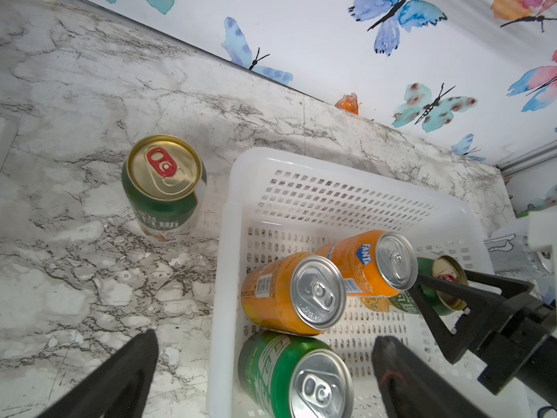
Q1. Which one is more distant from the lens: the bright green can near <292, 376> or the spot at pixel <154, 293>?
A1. spot at pixel <154, 293>

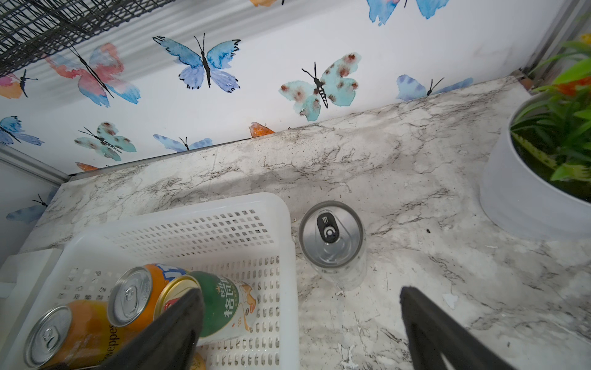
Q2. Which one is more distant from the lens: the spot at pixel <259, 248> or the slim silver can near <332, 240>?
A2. spot at pixel <259, 248>

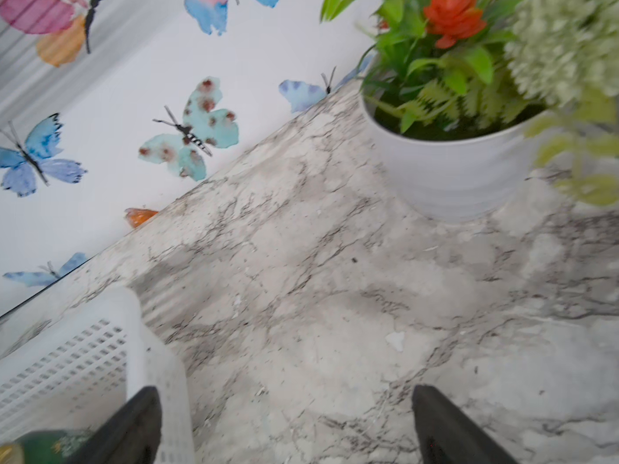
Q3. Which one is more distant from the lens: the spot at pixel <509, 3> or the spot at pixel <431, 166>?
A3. spot at pixel <431, 166>

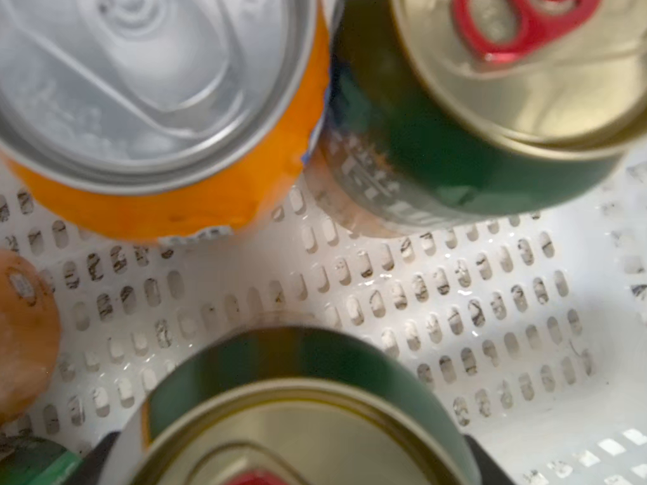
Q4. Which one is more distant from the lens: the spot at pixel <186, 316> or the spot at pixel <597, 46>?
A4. spot at pixel <186, 316>

